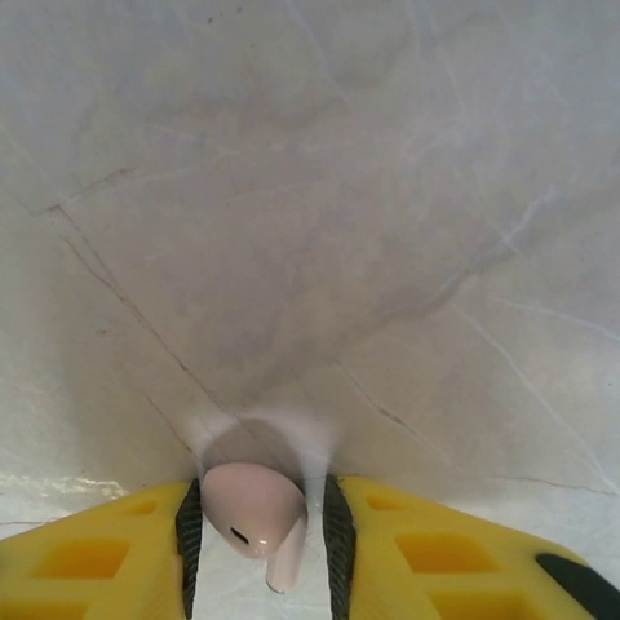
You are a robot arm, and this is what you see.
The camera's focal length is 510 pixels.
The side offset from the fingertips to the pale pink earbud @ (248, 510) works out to 0.2cm to the left.
